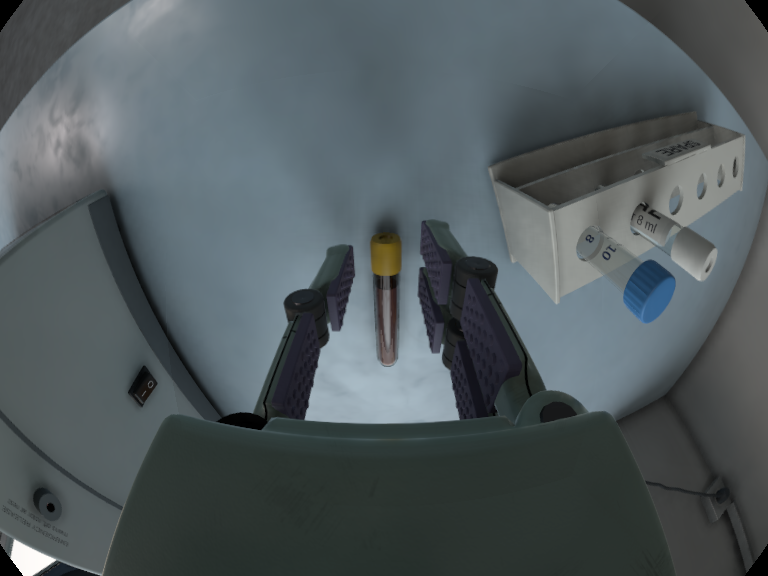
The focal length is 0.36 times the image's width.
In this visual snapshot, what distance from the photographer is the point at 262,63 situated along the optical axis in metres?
0.100

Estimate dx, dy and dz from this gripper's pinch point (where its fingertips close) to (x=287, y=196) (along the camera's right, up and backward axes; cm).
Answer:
(-5.5, 4.6, -1.2)

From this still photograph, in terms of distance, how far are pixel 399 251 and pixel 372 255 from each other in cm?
1.5

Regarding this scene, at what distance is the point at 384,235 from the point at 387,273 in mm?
22

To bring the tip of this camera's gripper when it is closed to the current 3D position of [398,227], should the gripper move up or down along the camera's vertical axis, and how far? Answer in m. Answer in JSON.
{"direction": "up", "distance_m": 0.030}

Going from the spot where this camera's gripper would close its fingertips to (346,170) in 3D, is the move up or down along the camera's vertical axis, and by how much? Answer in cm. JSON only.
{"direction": "up", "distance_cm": 5.7}

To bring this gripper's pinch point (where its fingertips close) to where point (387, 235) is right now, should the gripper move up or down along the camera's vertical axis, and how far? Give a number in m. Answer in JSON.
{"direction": "up", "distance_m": 0.024}

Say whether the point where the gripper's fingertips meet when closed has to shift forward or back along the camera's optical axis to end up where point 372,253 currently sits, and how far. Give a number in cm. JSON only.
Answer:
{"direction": "forward", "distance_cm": 2.1}

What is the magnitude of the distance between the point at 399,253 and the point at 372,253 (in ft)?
0.048

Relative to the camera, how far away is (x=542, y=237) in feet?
0.359

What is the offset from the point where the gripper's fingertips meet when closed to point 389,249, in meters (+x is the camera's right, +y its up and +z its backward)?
(0.001, 0.015, -0.015)

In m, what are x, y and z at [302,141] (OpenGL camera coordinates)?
(-0.042, 0.076, -0.127)

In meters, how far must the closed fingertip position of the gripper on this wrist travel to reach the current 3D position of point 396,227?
0.041

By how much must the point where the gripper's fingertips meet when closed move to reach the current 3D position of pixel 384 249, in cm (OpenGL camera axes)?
(-0.1, 1.5, -1.5)

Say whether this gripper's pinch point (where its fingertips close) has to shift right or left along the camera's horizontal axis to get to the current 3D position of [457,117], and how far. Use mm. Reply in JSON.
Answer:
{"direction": "right", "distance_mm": 37}

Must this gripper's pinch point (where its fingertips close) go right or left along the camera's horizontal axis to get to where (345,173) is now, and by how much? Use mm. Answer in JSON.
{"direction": "left", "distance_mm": 22}

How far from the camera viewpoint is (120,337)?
12.8 cm

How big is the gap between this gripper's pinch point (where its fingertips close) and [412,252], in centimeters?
4.3

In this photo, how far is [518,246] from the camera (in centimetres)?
14.7

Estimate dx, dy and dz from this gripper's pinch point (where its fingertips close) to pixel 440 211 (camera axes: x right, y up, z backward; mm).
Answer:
(31, 39, -24)
